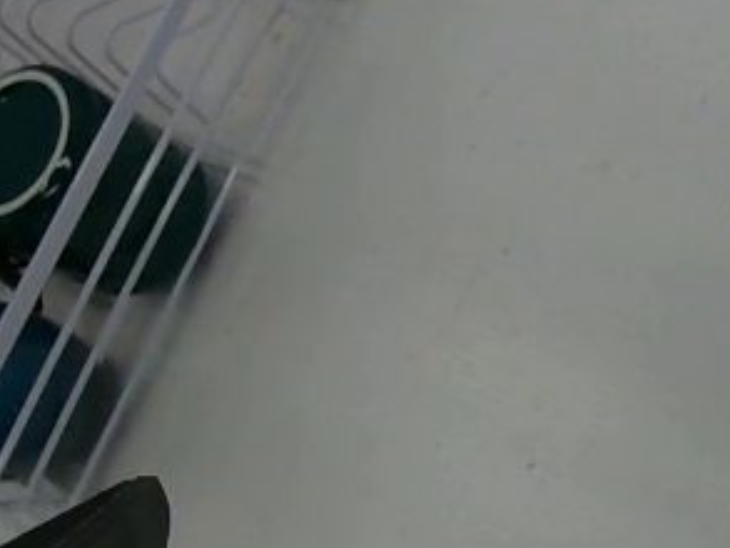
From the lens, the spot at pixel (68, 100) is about 433 mm away.
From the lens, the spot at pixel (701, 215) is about 394 mm away.
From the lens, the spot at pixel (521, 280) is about 423 mm away.
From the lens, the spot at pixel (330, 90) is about 510 mm away.
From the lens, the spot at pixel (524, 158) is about 443 mm away.
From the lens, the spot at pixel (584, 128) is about 434 mm away.
